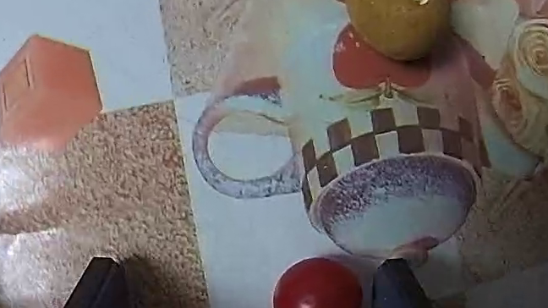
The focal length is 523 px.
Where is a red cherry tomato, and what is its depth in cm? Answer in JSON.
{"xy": [316, 300], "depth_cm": 11.1}
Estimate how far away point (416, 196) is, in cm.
12.9
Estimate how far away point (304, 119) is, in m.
0.131
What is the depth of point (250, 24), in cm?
13.4
